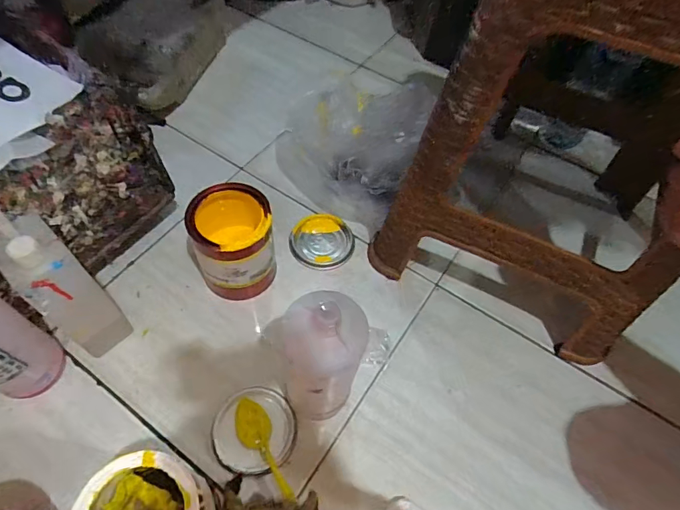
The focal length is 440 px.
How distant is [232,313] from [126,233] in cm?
19.6

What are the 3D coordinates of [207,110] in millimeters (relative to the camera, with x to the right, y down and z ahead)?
(-264, -289, 862)

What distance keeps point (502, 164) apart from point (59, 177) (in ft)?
2.39

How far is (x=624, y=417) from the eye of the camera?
59.8 cm

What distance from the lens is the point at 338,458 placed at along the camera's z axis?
1.773 feet

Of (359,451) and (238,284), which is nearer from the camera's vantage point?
(359,451)

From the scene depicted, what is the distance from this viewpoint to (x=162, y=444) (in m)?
0.53

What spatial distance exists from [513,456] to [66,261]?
57.8 centimetres

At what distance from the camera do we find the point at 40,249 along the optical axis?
42.3 centimetres

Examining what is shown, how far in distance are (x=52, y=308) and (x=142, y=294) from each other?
6.92 inches

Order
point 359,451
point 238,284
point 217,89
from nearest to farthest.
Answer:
point 359,451 < point 238,284 < point 217,89

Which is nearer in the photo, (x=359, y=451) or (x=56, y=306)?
(x=56, y=306)

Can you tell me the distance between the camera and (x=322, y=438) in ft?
1.80

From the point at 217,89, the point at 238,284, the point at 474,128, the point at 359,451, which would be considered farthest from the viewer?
the point at 217,89

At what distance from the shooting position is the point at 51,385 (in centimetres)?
54.7

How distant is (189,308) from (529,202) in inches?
24.29

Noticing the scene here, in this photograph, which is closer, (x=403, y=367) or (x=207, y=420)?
(x=207, y=420)

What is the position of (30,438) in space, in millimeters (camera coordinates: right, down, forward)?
(-378, 224, 521)

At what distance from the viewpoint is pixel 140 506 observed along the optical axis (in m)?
0.41

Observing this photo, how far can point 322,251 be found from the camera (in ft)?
2.29

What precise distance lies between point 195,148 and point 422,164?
1.528 ft

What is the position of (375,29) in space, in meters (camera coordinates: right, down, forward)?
(0.088, -0.573, 1.115)

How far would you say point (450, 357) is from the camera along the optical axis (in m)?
0.61
